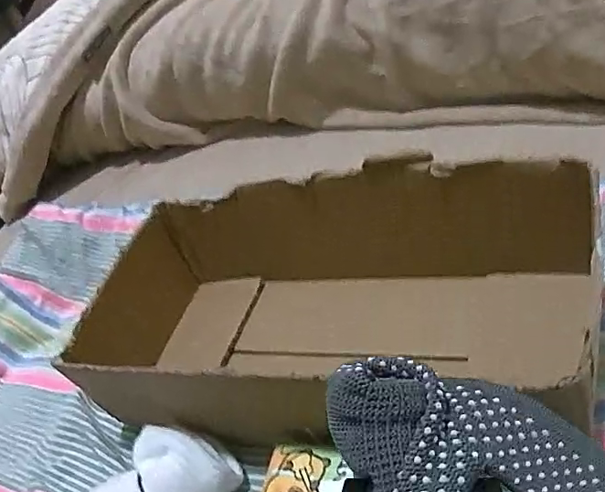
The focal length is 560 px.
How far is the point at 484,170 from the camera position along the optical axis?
24.7 centimetres

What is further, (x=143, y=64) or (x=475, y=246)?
(x=143, y=64)

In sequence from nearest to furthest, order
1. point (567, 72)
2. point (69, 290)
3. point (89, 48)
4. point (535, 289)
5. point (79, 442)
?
1. point (535, 289)
2. point (79, 442)
3. point (567, 72)
4. point (69, 290)
5. point (89, 48)

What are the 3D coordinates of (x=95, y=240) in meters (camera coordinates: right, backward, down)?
(-0.191, -0.495, -0.011)

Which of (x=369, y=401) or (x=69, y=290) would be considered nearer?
(x=369, y=401)

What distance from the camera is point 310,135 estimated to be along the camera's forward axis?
55.4 centimetres

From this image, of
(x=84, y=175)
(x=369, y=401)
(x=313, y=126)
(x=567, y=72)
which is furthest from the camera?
(x=84, y=175)

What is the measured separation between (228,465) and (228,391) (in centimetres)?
4.5

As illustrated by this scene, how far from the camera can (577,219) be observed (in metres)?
0.237

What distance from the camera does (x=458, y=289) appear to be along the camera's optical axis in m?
0.281

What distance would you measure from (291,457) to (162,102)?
494 millimetres

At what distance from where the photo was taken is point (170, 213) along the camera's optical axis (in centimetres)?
35.0

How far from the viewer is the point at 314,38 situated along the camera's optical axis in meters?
0.494

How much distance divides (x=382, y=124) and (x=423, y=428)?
42.6cm

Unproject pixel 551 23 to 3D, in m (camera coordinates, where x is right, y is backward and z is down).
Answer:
(0.181, -0.385, -0.182)

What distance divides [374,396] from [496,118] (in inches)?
15.25

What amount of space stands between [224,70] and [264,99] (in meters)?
0.052

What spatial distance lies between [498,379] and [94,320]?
21.4cm

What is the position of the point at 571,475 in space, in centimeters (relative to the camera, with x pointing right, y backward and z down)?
(5.8, -10.4, 4.9)

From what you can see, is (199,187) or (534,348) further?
(199,187)

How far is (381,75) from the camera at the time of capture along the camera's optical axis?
48.6 cm

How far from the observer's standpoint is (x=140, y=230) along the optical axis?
13.17 inches

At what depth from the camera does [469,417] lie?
0.111m
